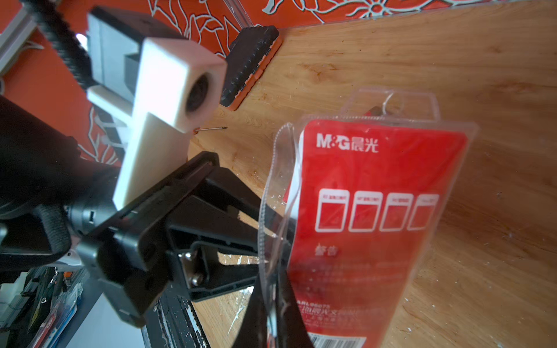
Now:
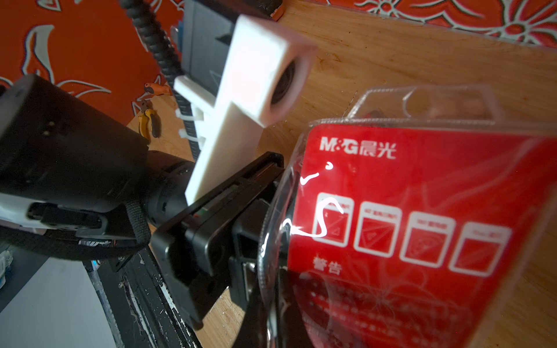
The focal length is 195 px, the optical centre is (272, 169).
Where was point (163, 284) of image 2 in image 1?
[188, 307]
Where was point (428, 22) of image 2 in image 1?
[424, 8]
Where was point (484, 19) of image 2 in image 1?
out of view
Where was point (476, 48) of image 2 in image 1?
[481, 17]
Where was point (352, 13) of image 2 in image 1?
[345, 24]
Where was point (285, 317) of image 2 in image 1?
on the gripper
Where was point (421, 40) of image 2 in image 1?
[417, 27]
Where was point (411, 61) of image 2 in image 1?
[408, 50]
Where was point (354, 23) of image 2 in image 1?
[347, 32]
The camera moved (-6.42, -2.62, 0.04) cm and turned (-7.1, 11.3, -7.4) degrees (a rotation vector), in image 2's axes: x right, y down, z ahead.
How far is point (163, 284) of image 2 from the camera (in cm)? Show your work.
Match in image 1: (188, 307)
Lens distortion: small, but non-square pixels can throw off triangulation
Depth by eye ≈ 38.1 cm
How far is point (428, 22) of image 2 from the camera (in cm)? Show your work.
Match in image 1: (424, 8)
Lens distortion: small, but non-square pixels can throw off triangulation
Depth by eye ≈ 42.1 cm
